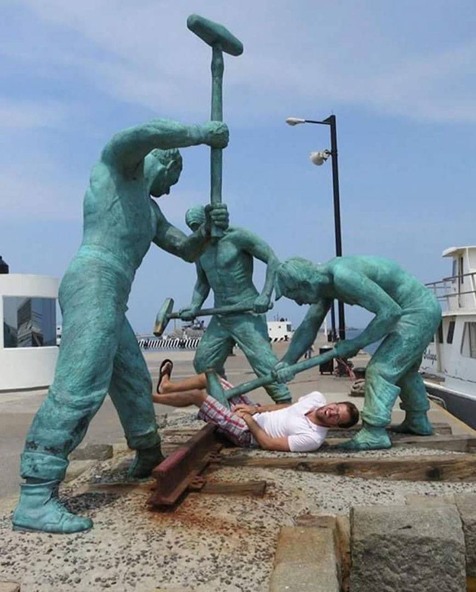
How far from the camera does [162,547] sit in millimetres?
2973

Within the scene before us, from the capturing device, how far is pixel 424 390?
5.77 metres

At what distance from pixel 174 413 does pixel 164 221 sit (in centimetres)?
466

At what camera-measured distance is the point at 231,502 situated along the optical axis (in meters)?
3.68

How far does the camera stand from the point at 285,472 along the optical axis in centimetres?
446

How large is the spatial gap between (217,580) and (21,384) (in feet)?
42.6

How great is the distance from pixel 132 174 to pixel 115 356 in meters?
1.07

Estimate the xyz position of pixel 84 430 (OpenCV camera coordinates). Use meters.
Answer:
(-0.79, 0.69, 3.36)

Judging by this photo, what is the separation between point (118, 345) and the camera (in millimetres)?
3740

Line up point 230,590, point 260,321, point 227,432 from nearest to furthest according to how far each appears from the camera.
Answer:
point 230,590
point 227,432
point 260,321

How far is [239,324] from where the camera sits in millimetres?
6574

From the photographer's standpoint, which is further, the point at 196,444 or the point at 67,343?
the point at 196,444

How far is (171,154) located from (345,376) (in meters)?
12.3

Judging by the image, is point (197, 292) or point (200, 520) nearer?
point (200, 520)

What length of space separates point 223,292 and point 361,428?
82.2 inches

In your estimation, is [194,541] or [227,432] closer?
[194,541]

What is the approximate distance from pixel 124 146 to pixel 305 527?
2199 millimetres

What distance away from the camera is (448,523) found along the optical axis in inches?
107

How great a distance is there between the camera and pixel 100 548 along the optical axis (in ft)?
9.71

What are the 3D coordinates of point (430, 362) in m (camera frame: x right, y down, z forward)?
(5.06, 1.75, 17.19)

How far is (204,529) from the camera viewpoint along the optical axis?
321 centimetres

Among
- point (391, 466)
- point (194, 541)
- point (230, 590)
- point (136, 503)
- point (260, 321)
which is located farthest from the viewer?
point (260, 321)

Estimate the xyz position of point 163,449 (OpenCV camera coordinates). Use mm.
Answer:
(-585, 1206, 5137)
